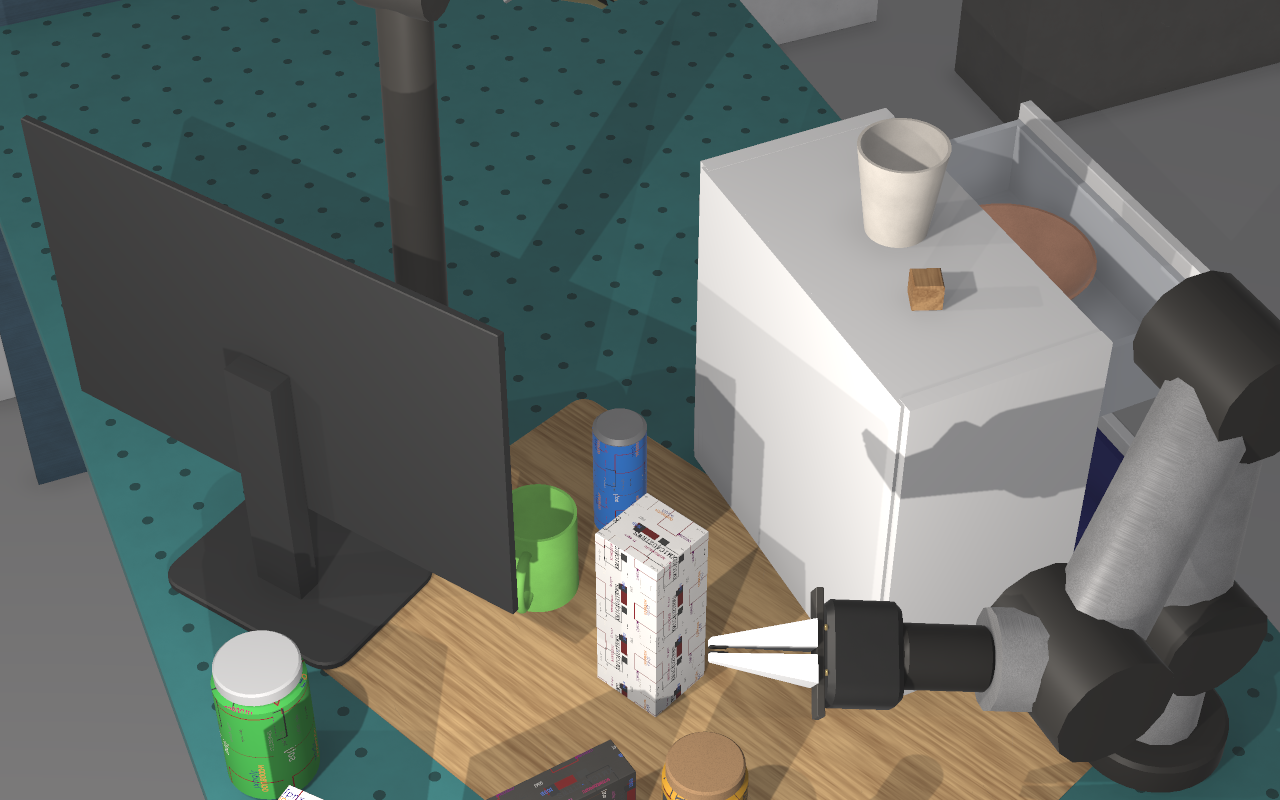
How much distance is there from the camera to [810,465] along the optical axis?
2048 millimetres

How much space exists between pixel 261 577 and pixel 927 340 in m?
0.711

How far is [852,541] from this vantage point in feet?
6.599

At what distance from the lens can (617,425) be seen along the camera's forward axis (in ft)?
7.106

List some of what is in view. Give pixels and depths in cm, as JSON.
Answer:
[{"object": "monitor", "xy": [286, 401], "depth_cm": 201.1}, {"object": "cup", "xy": [901, 179], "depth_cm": 192.5}]

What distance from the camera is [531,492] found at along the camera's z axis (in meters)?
2.161

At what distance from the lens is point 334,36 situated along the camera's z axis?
9.534ft

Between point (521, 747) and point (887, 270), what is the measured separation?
54.4cm

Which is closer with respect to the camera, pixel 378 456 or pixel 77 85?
pixel 378 456

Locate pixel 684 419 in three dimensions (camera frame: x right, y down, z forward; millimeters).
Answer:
(47, 21, 2370)

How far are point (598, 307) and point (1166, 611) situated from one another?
2.744 ft

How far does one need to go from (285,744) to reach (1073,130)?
8.388 ft

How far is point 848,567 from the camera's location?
2037 millimetres

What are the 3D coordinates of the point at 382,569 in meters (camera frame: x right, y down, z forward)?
(-0.252, 0.166, 2.195)

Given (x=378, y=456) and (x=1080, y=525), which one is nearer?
(x=378, y=456)

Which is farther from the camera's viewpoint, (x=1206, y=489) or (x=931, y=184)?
(x=931, y=184)

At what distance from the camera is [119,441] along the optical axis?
2.344 meters

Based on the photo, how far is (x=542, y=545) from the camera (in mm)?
2106
